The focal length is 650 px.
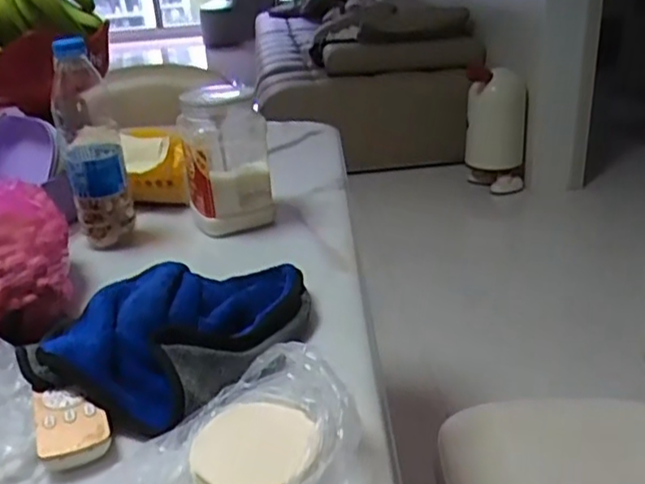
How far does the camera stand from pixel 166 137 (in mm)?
789

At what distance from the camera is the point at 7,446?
436 millimetres

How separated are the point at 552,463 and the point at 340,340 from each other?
45.7 centimetres

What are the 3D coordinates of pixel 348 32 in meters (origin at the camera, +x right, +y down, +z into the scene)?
(0.095, -0.776, 2.402)

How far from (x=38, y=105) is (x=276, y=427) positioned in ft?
1.936

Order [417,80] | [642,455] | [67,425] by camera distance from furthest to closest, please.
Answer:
[417,80]
[642,455]
[67,425]

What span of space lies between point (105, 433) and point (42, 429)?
0.046 metres

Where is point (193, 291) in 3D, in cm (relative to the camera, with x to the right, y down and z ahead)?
(-11.1, 4.2, 55.8)

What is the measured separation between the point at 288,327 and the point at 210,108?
0.904ft

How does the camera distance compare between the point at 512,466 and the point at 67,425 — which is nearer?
the point at 67,425

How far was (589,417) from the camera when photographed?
2.966 feet

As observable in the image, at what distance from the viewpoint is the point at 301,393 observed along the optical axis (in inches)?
17.28

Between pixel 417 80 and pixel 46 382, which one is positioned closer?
pixel 46 382

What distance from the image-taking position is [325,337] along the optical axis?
0.567m

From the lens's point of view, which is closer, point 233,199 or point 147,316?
point 147,316

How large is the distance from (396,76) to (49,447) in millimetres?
2089

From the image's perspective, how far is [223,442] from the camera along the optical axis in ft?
1.367

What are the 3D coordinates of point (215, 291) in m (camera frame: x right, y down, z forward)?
(-0.094, 0.043, 0.569)

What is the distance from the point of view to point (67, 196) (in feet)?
2.410

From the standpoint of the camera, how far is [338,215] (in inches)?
30.21

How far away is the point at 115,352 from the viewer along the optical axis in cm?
48.3

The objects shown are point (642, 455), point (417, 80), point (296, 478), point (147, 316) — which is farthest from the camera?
point (417, 80)

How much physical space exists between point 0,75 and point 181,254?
0.325 metres
